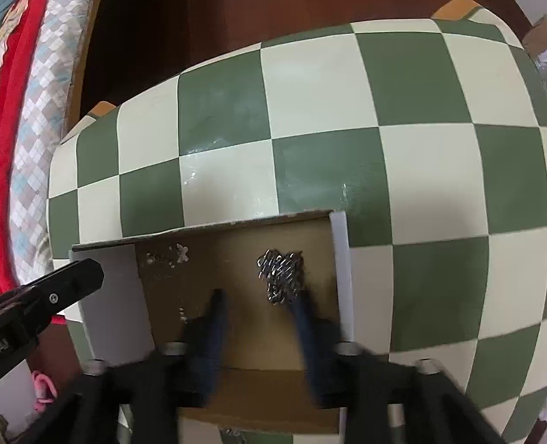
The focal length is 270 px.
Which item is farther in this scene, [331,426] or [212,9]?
[212,9]

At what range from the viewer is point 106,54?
2.515ft

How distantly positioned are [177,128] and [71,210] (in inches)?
6.74

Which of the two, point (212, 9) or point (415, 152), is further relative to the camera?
point (212, 9)

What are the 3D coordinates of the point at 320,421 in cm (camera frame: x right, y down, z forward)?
(2.9, 11.4, 12.2)

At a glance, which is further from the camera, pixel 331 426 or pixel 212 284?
pixel 212 284

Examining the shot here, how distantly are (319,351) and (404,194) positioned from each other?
0.121 m

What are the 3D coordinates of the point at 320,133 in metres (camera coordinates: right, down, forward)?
(0.032, -0.060, 0.175)

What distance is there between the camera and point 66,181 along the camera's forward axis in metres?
0.248

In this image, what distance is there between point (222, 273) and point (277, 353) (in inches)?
2.92

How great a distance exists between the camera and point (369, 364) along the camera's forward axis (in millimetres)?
74

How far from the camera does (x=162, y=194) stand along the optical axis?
20.9 centimetres

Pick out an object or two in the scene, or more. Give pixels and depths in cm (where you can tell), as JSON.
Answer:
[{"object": "bunched silver chain", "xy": [282, 275]}, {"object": "small pendant", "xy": [171, 258], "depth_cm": 20.3}, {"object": "open cardboard box", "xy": [343, 264], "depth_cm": 10.5}, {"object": "red blanket", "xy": [2, 133]}]

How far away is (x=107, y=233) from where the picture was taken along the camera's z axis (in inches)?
9.02

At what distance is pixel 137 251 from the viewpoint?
0.679 feet

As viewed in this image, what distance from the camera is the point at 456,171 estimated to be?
151mm

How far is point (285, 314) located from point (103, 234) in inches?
7.57

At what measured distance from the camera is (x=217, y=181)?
0.639ft
